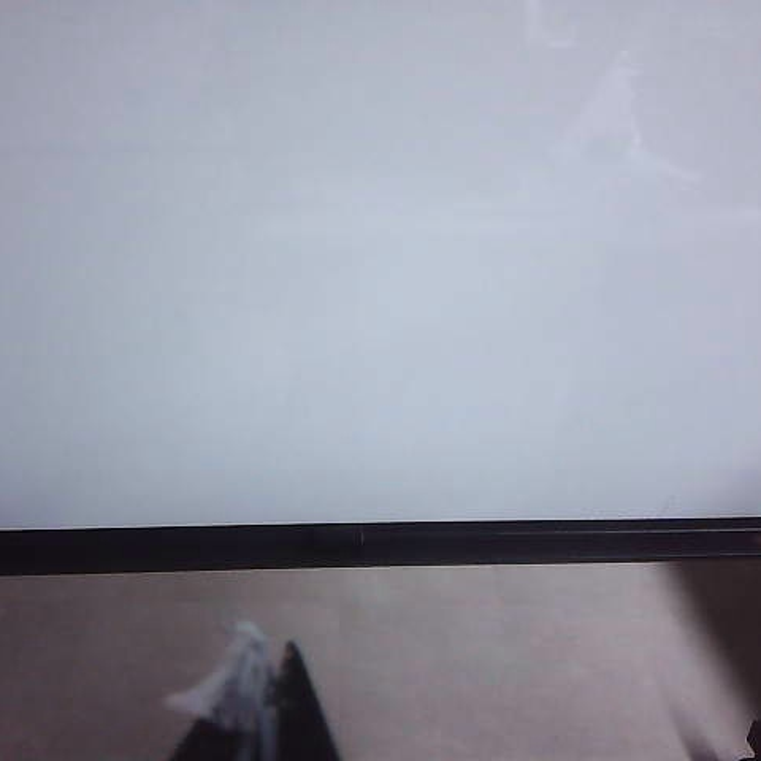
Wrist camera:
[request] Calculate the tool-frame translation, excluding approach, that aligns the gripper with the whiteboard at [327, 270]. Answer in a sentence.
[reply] To line the gripper up with the whiteboard at [327, 270] in its own frame, it should move 1 mm left and 57 mm down.
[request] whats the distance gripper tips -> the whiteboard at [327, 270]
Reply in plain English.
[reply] Straight-line range from the fingertips to the whiteboard at [327, 270]: 312 mm.
